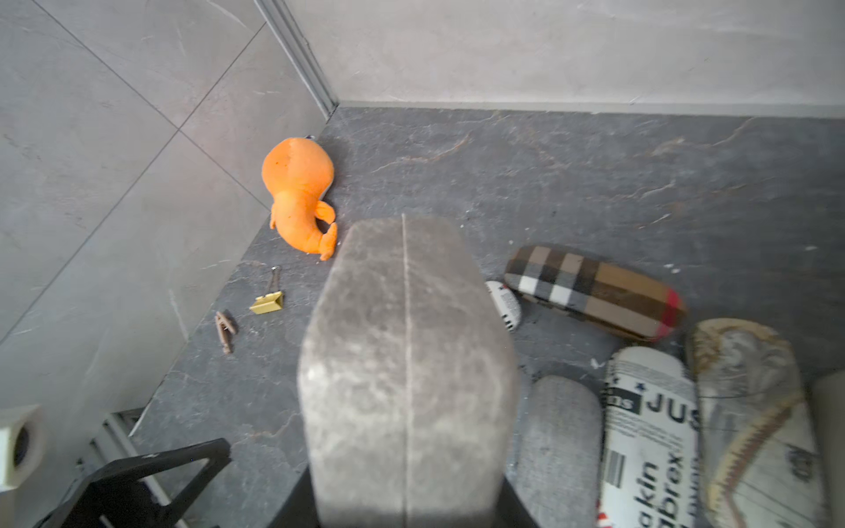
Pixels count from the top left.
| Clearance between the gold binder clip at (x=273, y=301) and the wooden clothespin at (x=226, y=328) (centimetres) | 4.0 centimeters |
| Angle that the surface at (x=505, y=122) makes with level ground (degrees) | 0° |
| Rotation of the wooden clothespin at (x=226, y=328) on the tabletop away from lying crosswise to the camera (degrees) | 55° |
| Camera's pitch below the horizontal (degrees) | 58° |
